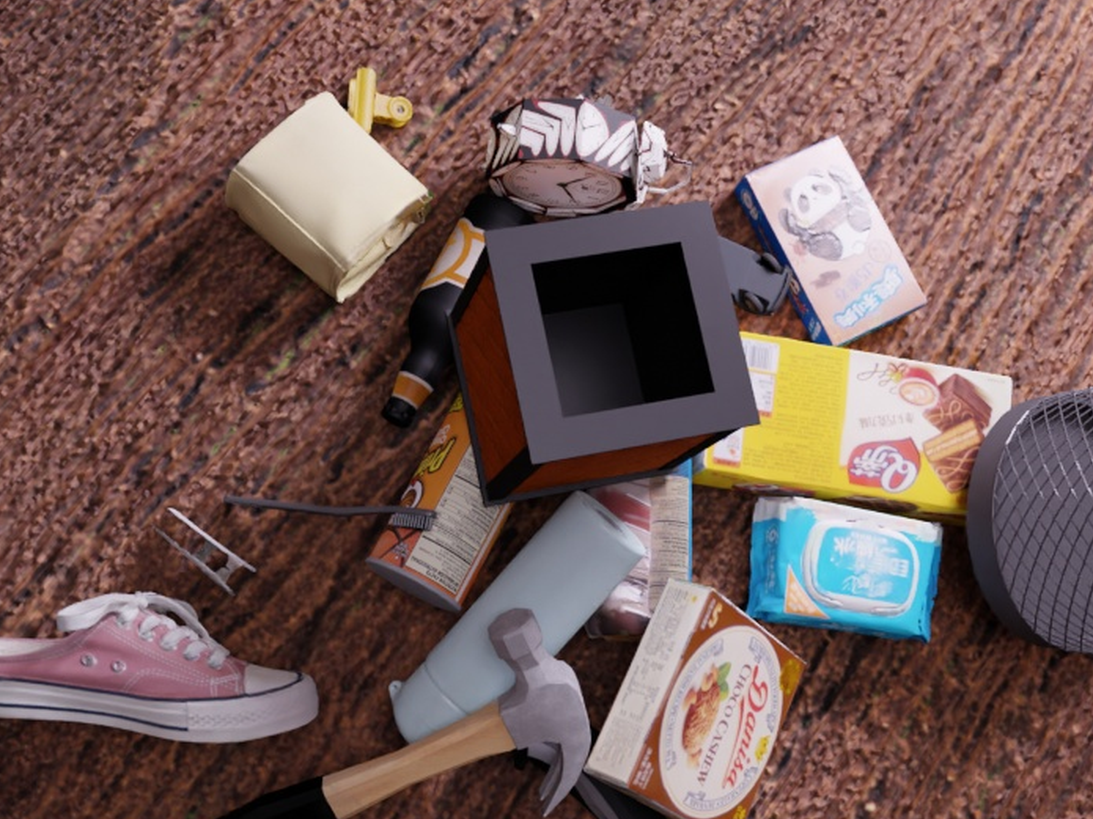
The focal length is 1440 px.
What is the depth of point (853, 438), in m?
1.048
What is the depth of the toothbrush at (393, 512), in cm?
100.3
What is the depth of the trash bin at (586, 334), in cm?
92.4
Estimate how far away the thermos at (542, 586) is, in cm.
98.5
